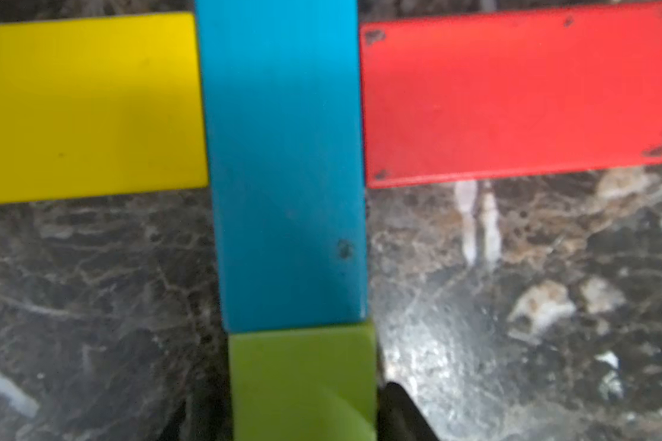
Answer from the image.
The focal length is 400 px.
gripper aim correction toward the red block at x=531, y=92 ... Right by 4.6 cm and up by 6.7 cm.
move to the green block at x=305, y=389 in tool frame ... Right by 0.3 cm, up by 1.5 cm and back by 0.8 cm.
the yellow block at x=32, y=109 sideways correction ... Left by 4.6 cm.
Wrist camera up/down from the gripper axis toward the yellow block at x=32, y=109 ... Up.
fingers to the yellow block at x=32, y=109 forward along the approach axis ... 0.7 cm.
